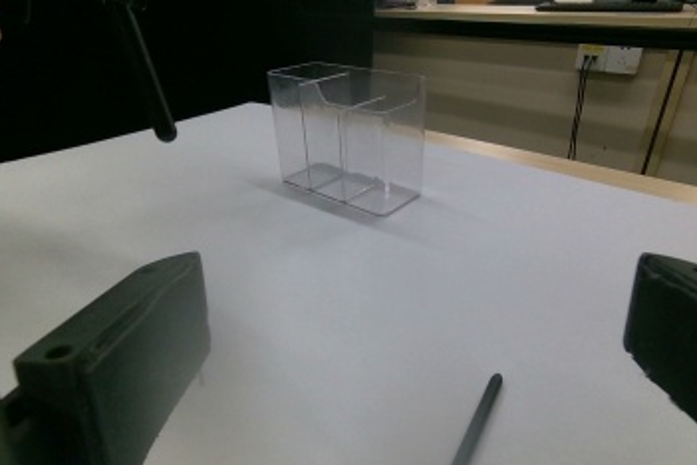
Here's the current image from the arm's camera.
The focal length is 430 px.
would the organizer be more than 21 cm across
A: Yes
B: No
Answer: B
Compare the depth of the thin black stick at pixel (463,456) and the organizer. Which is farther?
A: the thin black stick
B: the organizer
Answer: B
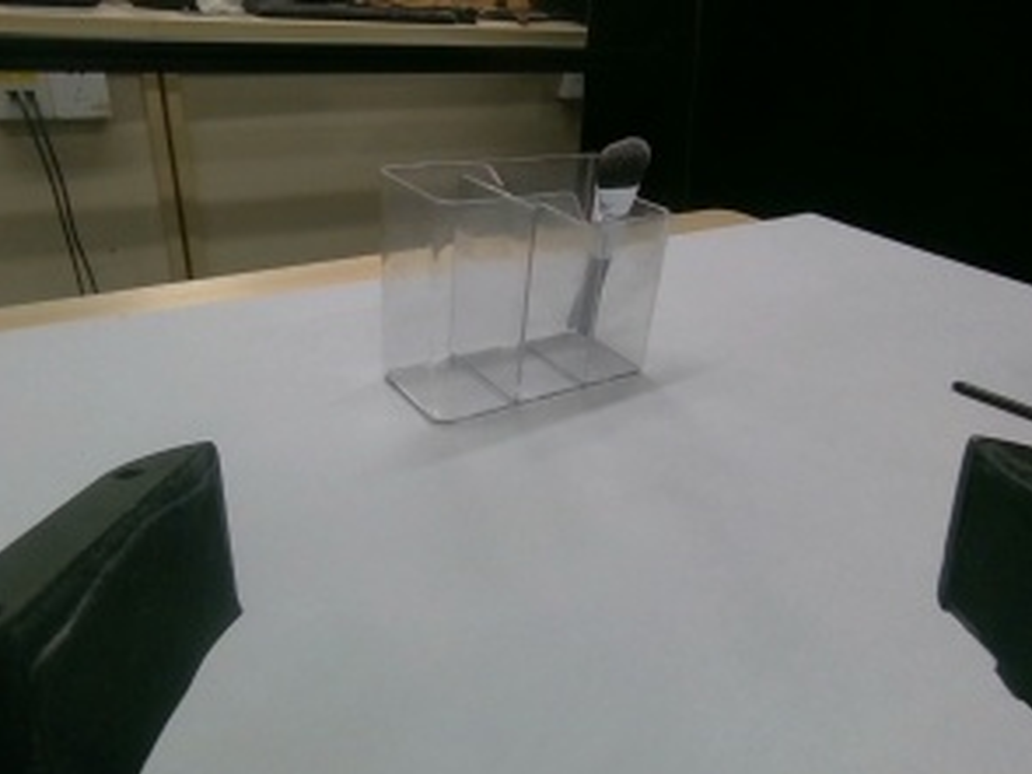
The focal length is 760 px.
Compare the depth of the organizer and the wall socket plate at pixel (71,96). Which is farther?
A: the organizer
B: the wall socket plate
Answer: B
